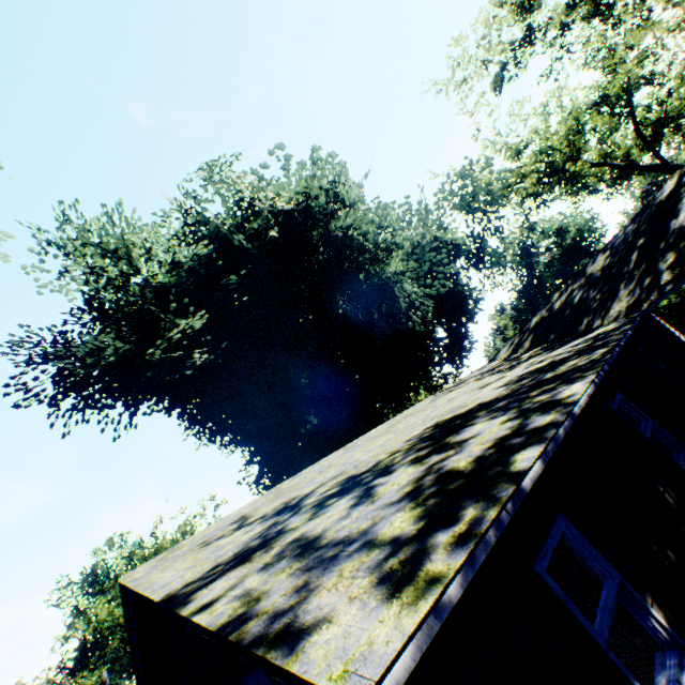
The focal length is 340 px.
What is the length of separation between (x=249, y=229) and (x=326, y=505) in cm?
1796

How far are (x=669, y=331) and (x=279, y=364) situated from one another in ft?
58.7

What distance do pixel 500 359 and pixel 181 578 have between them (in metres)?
14.6

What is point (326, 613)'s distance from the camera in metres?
1.82

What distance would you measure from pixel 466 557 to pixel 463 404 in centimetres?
560

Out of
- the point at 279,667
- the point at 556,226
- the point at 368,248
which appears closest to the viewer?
the point at 279,667

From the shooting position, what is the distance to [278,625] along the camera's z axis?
1936 millimetres

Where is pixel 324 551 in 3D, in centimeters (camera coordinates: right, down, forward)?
(-14, 165, 270)

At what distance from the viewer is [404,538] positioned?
226 cm

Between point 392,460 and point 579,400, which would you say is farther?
point 392,460

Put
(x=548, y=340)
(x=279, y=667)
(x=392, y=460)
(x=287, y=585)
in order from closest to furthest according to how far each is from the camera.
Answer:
(x=279, y=667), (x=287, y=585), (x=392, y=460), (x=548, y=340)

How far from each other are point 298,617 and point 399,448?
3.77m

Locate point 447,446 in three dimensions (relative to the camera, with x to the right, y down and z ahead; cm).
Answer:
(127, 126, 414)

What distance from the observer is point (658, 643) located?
16.9 feet

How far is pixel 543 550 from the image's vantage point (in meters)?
3.66

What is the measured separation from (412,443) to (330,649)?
4.08 m

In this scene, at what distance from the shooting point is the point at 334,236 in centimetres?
1686

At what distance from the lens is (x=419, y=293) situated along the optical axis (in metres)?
17.2

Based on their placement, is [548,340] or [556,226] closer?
[548,340]

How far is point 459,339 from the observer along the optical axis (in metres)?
24.8

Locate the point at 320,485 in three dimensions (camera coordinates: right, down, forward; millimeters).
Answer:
(-364, 2368, 5676)

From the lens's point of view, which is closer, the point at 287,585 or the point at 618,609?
the point at 287,585

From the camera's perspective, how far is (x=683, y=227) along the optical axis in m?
8.73
